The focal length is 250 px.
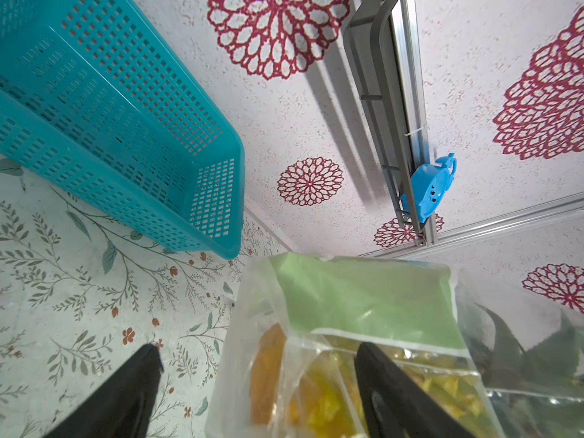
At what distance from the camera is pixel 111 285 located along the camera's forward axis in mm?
265

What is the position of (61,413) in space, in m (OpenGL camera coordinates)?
(-0.205, -0.163, -0.196)

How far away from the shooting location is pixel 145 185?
1.139 ft

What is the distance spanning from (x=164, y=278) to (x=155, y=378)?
283 mm

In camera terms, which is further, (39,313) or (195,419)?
(195,419)

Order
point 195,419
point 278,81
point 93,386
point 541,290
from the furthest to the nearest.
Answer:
point 541,290 → point 278,81 → point 195,419 → point 93,386

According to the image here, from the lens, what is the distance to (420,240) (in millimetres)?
902

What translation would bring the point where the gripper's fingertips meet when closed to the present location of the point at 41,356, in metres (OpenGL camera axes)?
(-0.212, -0.066, -0.099)

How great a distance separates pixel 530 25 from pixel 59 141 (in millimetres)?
612

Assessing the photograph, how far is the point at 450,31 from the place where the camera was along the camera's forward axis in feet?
1.283

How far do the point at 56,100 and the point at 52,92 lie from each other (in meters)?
0.010

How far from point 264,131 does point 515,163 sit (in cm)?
58.9

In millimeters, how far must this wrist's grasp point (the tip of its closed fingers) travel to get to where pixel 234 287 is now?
392

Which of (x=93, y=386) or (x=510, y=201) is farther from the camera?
(x=510, y=201)

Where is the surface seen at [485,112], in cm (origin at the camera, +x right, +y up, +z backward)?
(36.3, 18.9, -51.0)

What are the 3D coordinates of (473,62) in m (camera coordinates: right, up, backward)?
(0.291, 0.237, -0.432)

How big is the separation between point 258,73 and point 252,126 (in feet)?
0.319

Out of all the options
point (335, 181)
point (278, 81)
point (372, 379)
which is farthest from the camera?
point (335, 181)

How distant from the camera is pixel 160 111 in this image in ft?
1.253

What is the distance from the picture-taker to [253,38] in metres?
0.362

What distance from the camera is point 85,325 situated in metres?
0.231

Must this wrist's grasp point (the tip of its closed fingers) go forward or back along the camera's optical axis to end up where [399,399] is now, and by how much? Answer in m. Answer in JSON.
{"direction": "back", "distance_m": 0.026}

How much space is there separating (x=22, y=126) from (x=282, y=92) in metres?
0.359

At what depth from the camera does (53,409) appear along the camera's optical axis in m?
0.192

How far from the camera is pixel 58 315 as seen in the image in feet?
0.701

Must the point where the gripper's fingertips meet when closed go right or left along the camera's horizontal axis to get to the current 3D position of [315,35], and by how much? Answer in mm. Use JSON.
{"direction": "right", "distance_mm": 44}
